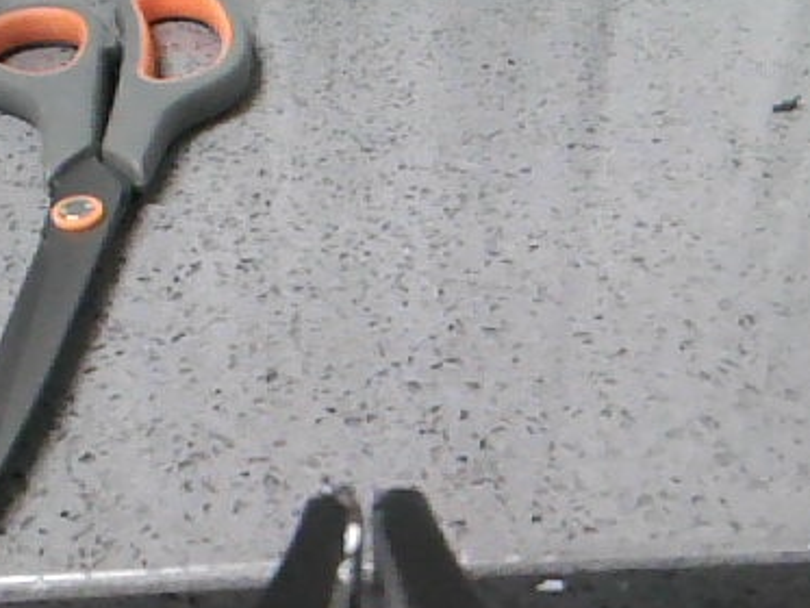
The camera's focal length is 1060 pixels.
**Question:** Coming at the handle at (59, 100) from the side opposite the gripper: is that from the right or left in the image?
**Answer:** left

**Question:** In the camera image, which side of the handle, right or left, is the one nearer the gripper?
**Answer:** right

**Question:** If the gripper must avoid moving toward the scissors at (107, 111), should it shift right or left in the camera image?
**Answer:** right

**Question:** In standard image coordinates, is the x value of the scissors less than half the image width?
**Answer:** yes

